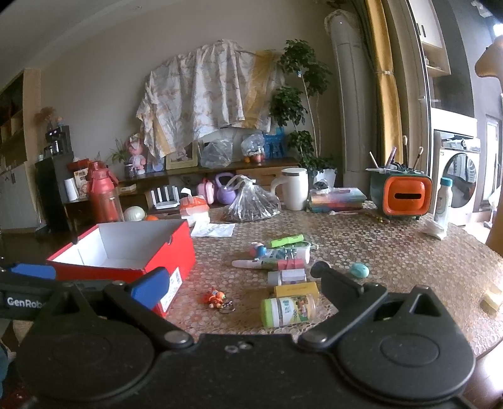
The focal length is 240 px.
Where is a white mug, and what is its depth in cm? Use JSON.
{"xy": [294, 181], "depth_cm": 76.3}
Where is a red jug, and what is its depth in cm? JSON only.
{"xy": [102, 182], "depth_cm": 65.1}
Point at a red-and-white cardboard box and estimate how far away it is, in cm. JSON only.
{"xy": [124, 250], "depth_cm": 55.9}
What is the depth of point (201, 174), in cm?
212.6
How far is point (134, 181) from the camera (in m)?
2.029
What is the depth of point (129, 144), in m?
2.048
